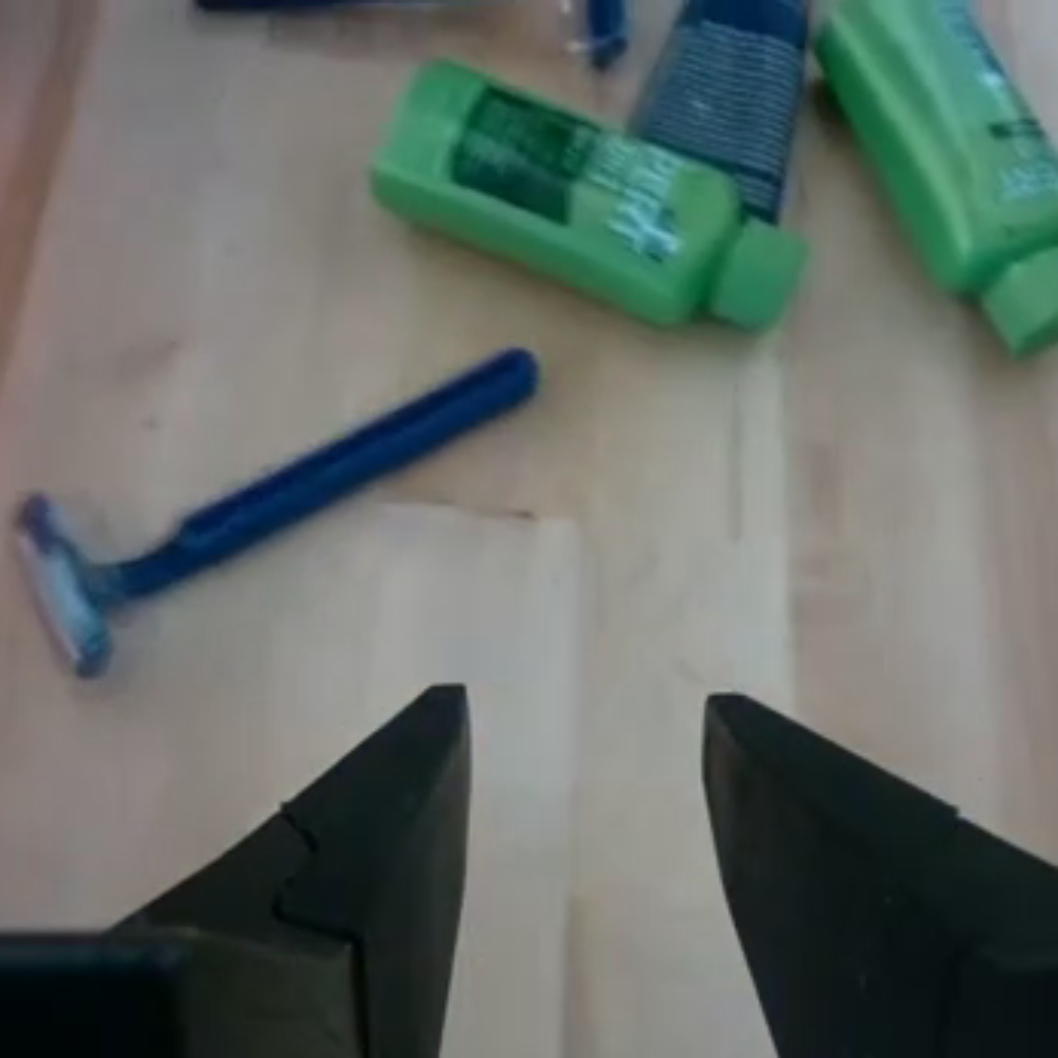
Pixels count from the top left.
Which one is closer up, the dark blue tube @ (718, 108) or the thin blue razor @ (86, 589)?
the thin blue razor

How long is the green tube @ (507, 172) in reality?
9.6 cm

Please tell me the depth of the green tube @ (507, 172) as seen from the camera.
21.6 cm

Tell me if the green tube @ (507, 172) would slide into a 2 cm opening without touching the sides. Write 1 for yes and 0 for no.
0

